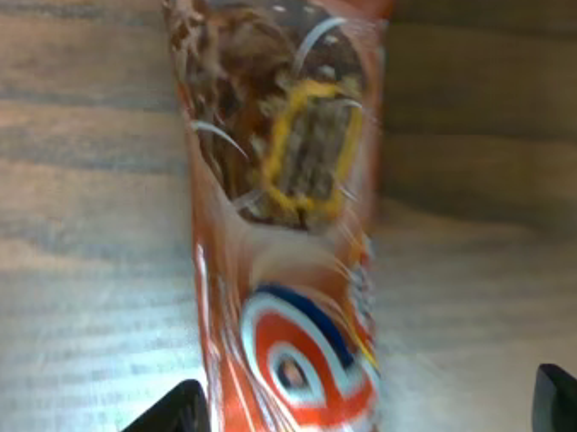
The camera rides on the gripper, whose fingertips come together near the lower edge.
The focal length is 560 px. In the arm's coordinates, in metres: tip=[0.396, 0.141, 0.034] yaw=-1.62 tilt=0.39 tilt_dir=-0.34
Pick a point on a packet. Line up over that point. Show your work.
Packet: pixel (277, 4)
Where the gripper would land: (348, 396)
Gap right in the image ≈ -0.014 m
Gap up in the image ≈ 0.076 m
Image right, in the arm's axes = (cos(yaw), sin(yaw)) = (cos(-1.62), sin(-1.62)) = (-0.049, -0.999)
Image up, in the arm's axes = (-sin(yaw), cos(yaw)) = (0.999, -0.049)
Move = gap right * image right + gap up * image up = -0.014 * (-0.049, -0.999) + 0.076 * (0.999, -0.049) = (0.077, 0.010) m
Goal = tip + move = (0.396, 0.141) + (0.077, 0.010) = (0.473, 0.151) m
Length of the move = sqrt(0.077^2 + 0.010^2) = 0.078 m
Lined up before moving (within 0.02 m)? 0.078 >= 0.02, so no
